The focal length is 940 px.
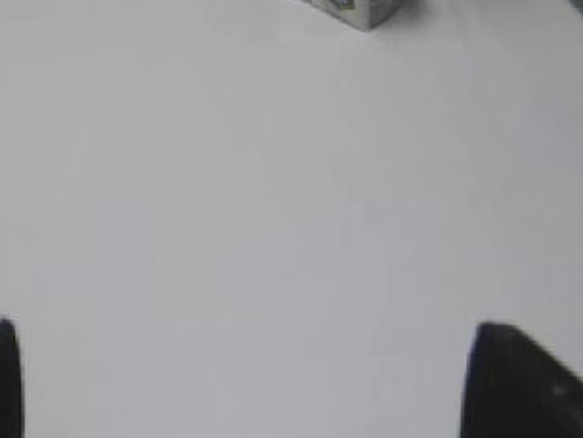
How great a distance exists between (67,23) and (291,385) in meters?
0.261

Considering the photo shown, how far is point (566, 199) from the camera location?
0.434 m

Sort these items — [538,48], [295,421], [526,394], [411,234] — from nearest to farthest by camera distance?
[526,394] < [295,421] < [411,234] < [538,48]

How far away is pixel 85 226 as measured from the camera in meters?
0.429

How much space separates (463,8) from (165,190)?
20.2cm

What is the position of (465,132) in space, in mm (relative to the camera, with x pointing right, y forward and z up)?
(84, 461, 42)

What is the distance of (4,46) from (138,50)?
3.02 inches

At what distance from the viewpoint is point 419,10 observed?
521 millimetres

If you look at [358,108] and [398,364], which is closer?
[398,364]

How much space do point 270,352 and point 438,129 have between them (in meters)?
0.148

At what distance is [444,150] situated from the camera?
0.454 m

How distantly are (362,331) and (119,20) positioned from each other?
241 millimetres

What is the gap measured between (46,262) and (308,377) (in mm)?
129

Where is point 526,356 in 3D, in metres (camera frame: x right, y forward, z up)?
(0.026, 0.110, -0.015)

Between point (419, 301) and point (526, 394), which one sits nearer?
point (526, 394)

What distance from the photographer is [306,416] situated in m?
0.369

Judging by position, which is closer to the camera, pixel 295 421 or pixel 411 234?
pixel 295 421

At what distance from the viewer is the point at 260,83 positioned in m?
0.487

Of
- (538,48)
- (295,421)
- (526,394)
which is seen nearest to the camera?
(526,394)

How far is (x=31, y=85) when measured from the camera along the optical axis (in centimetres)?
49.0

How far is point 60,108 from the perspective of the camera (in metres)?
0.479

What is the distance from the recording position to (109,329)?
39.4cm

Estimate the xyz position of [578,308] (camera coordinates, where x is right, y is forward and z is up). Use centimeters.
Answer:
(11.5, 39.8, -3.6)
